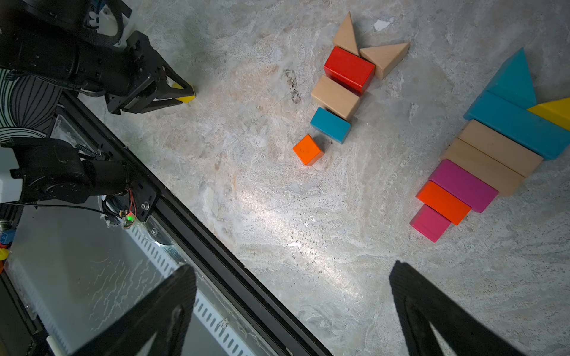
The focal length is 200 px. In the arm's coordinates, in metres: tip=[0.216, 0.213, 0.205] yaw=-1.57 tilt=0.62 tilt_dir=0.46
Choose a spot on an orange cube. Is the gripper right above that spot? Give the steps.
Orange cube: at (307, 150)
Going straight down, the gripper lands at: (333, 226)
Offset right in the picture ≈ -0.033 m
Offset up in the picture ≈ 0.100 m
Picture right, in the arm's axes = (cos(yaw), sin(yaw)) = (cos(-1.57), sin(-1.57)) = (0.001, -1.000)
Picture up, in the arm's axes = (-sin(yaw), cos(yaw)) = (1.000, 0.001)
Move = offset right * picture right + offset up * picture up = -0.033 * (0.001, -1.000) + 0.100 * (1.000, 0.001) = (0.100, 0.033) m
Target = tip + move = (0.216, 0.213) + (0.100, 0.033) = (0.316, 0.246) m
Distance to move = sqrt(0.100^2 + 0.033^2) = 0.105 m
Lined up (within 0.02 m)? 0.105 >= 0.02, so no
